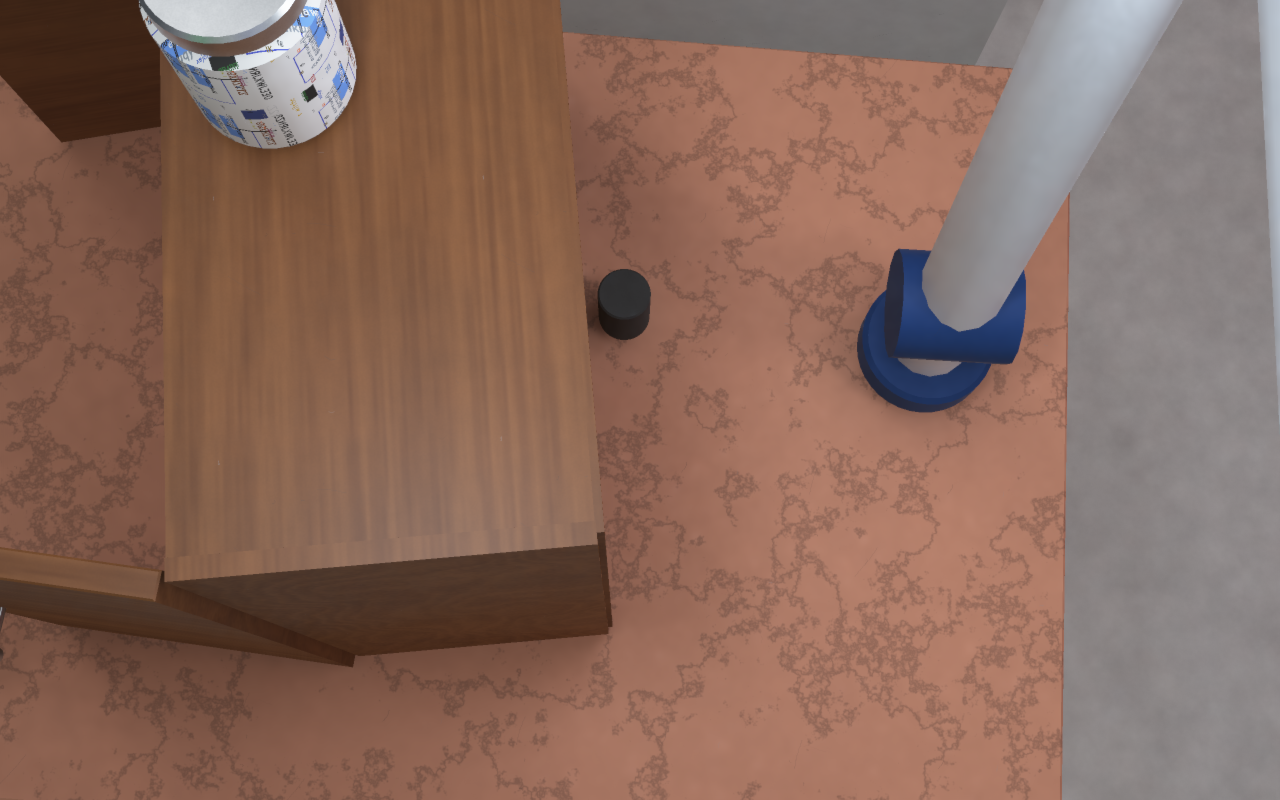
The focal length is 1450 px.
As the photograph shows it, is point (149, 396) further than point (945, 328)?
Yes

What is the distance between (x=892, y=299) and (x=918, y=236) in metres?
0.150

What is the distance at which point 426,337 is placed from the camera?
66.2cm

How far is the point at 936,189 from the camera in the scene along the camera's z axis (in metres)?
1.196

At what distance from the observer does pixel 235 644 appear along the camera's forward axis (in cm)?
98.0

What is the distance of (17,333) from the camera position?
1.158 meters

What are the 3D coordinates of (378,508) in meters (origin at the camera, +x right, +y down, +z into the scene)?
(-0.116, 0.048, 0.643)

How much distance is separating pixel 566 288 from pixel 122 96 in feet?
2.065

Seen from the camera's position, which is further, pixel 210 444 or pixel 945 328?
pixel 945 328

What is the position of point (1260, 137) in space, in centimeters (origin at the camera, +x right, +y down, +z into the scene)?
(92.4, -39.1, 216.0)

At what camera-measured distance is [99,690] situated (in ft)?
3.583

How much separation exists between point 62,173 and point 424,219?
64.5 cm

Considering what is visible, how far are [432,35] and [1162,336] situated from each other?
162.9 centimetres

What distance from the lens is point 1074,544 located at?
201.1 centimetres

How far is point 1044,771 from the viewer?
1.085 metres

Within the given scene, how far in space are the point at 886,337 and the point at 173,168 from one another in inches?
22.22

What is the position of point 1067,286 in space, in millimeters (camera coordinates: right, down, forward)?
(347, -92, 1178)

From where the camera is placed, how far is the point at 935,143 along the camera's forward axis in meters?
1.206

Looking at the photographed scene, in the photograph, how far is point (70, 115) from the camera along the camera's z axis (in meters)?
1.153

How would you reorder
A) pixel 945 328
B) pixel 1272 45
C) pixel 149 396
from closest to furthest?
pixel 1272 45 → pixel 945 328 → pixel 149 396

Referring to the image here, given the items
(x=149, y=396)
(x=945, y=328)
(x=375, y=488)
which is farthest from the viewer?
(x=149, y=396)

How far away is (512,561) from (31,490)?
619 millimetres

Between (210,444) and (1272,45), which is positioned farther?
(210,444)
